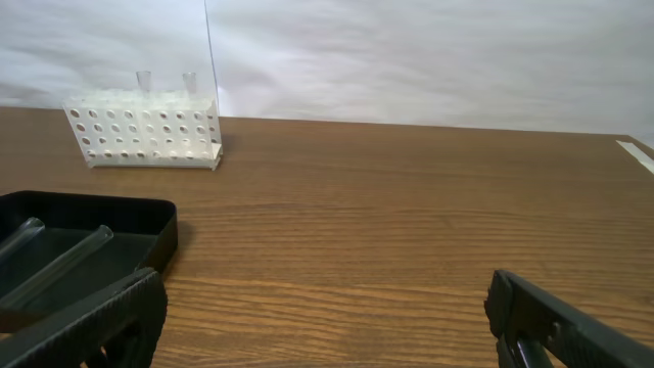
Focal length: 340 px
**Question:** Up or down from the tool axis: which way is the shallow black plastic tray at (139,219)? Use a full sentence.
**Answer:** To aim directly at the shallow black plastic tray at (139,219), the end effector must shift, in its own frame, down.

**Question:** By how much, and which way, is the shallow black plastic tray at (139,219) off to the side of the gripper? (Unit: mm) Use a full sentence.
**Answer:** The sideways correction needed to align the end effector with the shallow black plastic tray at (139,219) is 194 mm left.

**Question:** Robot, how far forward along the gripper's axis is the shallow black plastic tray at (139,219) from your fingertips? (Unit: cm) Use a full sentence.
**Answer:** To be level with the shallow black plastic tray at (139,219), the gripper must still advance 21 cm.

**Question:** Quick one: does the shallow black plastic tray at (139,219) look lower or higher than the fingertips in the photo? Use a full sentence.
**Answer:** In the photo, the shallow black plastic tray at (139,219) appears higher than the fingertips.

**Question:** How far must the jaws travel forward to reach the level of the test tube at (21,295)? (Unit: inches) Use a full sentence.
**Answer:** The test tube at (21,295) lies ahead of the gripper tips, along the gripper axis, by 5 in.

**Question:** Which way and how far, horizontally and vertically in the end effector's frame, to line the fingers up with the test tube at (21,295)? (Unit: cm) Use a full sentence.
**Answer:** Aligning the claw with the test tube at (21,295) in the gripper's own frame takes 26 cm left and 14 cm down.

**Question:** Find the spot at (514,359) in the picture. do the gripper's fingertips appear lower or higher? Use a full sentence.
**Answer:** In the picture, the gripper's fingertips appear higher than the spot at (514,359).

